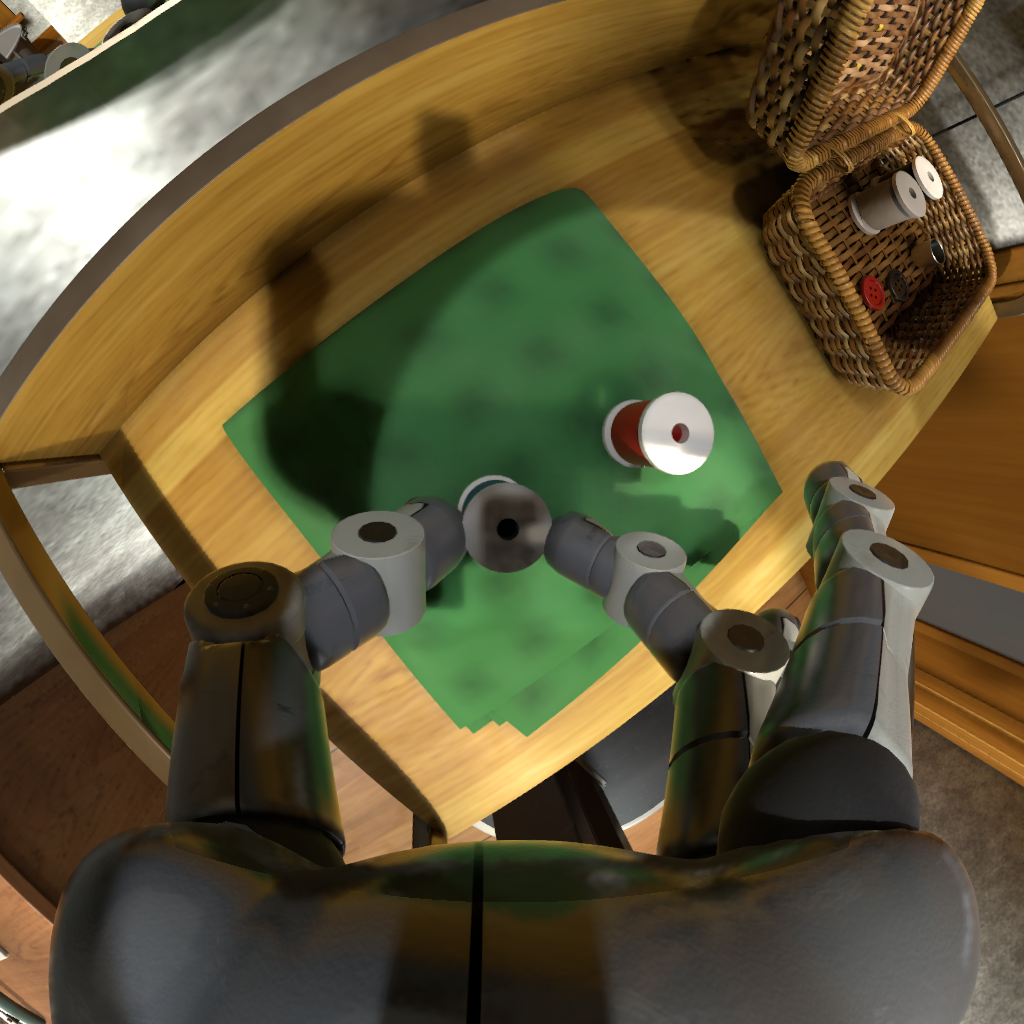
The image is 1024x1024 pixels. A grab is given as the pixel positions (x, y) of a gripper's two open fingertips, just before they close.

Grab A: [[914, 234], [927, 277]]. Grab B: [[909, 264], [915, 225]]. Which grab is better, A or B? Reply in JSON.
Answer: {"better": "A", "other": "slips"}

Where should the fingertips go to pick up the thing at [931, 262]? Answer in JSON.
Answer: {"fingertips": [[917, 275], [926, 238]]}

